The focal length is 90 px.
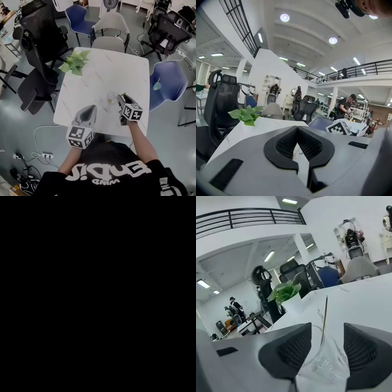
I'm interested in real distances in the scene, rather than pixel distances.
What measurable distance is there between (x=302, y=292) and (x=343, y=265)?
2240mm

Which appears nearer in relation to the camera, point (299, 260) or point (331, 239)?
point (331, 239)

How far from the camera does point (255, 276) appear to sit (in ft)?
2.54

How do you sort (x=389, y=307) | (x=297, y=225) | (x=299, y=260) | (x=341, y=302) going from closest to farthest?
1. (x=389, y=307)
2. (x=341, y=302)
3. (x=297, y=225)
4. (x=299, y=260)

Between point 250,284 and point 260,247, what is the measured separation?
3.83m

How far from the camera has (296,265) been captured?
149.1 centimetres

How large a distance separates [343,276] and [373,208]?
9.264 ft

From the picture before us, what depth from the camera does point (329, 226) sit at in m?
2.55

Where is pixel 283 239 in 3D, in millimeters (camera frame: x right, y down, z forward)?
(-602, -2343, 3672)

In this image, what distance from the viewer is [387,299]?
17.9 centimetres

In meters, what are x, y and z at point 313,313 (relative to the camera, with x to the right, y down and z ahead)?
(0.082, 0.088, 0.391)

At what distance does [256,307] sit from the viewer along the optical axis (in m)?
6.88

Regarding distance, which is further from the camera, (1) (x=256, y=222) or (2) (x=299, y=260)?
(2) (x=299, y=260)

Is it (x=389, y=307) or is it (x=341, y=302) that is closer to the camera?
(x=389, y=307)

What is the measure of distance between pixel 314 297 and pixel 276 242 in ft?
13.18

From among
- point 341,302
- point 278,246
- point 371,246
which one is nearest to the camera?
point 341,302

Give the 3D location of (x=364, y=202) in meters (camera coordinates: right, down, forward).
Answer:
(1.869, -2.860, 1.287)

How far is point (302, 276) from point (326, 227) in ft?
8.95

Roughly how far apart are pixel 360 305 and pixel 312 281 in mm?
2822

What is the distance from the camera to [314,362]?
0.614 feet

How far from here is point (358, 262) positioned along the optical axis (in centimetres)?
82.0

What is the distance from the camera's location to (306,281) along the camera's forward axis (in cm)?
148.1

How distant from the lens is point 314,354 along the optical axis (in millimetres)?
209
